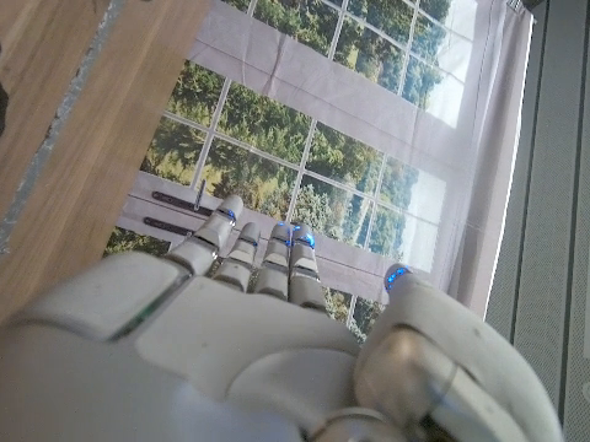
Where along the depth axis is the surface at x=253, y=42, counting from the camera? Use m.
0.622m
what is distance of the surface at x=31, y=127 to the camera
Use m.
0.230m
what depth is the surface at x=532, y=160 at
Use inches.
52.8in
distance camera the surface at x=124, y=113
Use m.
0.382m
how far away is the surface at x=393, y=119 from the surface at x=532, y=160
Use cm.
112.5cm
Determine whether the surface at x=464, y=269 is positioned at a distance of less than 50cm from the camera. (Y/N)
N
